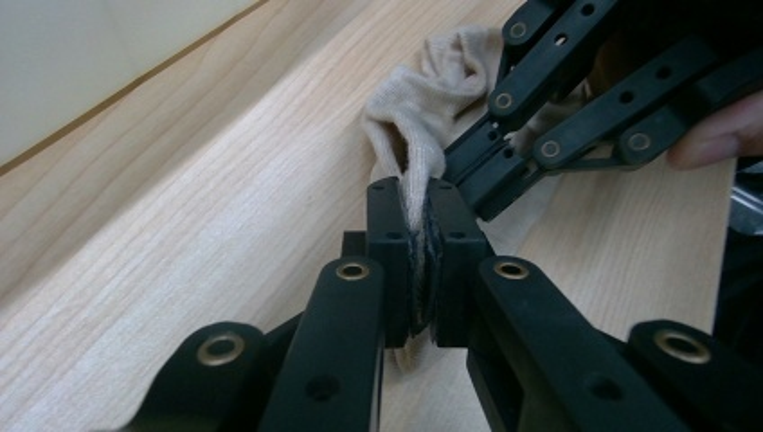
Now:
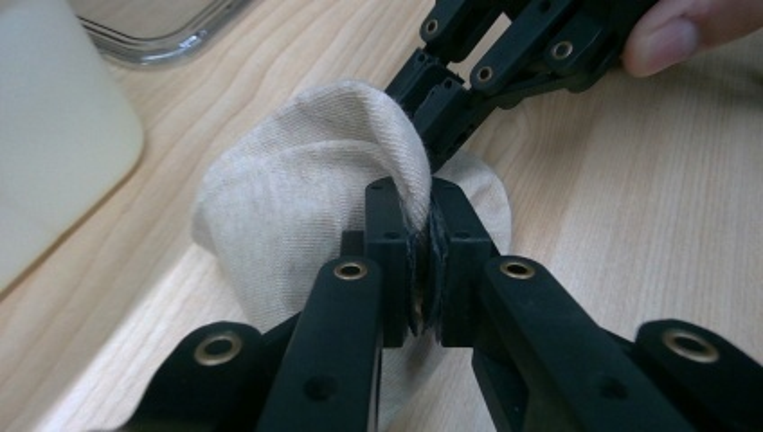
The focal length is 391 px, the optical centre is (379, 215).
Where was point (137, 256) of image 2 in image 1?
[291, 40]
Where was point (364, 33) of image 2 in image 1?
out of view
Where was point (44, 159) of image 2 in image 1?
out of view
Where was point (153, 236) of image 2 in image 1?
[301, 31]
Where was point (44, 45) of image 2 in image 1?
out of view
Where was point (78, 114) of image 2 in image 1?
out of view
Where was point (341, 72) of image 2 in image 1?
out of view
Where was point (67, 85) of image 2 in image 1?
out of view
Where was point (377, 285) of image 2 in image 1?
on the gripper
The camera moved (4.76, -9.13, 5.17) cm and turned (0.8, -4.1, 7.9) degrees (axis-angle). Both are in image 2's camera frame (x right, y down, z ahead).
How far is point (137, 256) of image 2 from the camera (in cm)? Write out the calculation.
Match in image 1: (291, 40)
Lens distortion: small
Corrected for the turn = (291, 40) rotated by (-0.8, 4.1, -7.9) degrees = (298, 61)
Shift in y = 61 - 256 = -195 px
Pixels from centre = 61 - 215 = -154 px
Depth = (focal length * move down - pixels from centre * move ahead) / shift = (391 * (-9.13) - (-154) * 5.17) / (-195) = (-3569.83 - (-796.18)) / (-195) = -2773.65 / (-195) = 14.2 cm
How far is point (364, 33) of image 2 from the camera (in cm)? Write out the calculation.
Match in image 1: out of view, so can't triangulate
Depth ~ 20.7 cm
